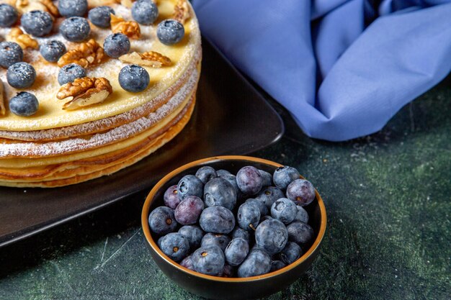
What size is the walnut half seen at (84, 92) along its longest edge in cm?
=> roughly 3.2 centimeters
What width must the gripper clear to close on the blueberry seen at (271, 236) in cm?
=> roughly 1.8 centimeters
depth from camera for the blueberry seen at (271, 236)
Measure in cm.
=> roughly 43.0 centimeters
What is the longest measurement of the bowl rim in cm?
=> roughly 9.7 centimeters
